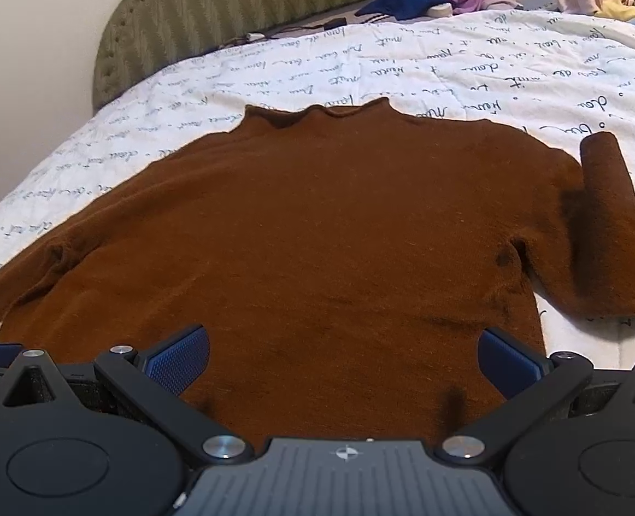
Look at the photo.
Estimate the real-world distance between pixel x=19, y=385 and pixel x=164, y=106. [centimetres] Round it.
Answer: 57 cm
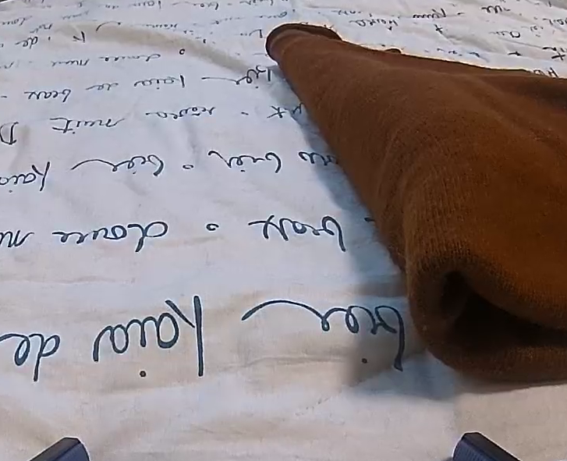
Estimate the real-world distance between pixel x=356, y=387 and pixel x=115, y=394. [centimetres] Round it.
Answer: 7 cm
